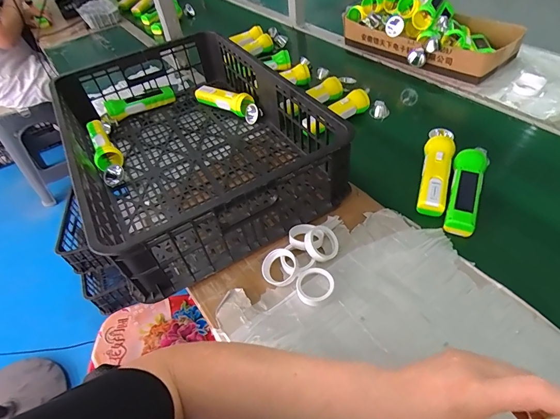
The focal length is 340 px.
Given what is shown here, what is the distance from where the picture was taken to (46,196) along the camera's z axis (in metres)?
1.234

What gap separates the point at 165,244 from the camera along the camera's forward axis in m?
0.519

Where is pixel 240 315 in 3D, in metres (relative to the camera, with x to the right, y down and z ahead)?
(-0.052, 0.141, 0.456)

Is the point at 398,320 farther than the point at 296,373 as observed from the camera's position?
Yes

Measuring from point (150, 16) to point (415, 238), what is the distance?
0.863 meters

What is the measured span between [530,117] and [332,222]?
1.456 ft

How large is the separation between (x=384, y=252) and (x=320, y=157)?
17.0 centimetres

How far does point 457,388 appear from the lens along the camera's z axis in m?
0.239

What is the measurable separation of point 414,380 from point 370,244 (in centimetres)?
26.6

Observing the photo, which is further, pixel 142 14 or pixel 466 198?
pixel 142 14

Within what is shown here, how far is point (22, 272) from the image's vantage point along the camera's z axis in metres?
1.240

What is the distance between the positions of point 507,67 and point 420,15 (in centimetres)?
21.8

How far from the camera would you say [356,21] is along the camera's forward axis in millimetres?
832

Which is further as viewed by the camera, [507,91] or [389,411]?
[507,91]

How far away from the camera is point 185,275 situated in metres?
0.495

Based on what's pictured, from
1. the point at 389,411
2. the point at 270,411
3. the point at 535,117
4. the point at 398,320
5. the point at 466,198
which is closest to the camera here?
the point at 389,411

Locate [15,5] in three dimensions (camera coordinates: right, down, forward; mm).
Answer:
(-465, -358, 603)

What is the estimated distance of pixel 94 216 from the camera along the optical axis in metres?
0.428

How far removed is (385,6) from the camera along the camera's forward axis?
0.776 metres

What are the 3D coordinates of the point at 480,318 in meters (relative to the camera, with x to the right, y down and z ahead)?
(0.251, 0.137, 0.429)

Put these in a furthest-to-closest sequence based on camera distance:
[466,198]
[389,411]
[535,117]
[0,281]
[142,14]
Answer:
[0,281], [142,14], [535,117], [466,198], [389,411]

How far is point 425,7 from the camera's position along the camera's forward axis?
71.6cm

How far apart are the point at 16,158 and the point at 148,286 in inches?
37.28
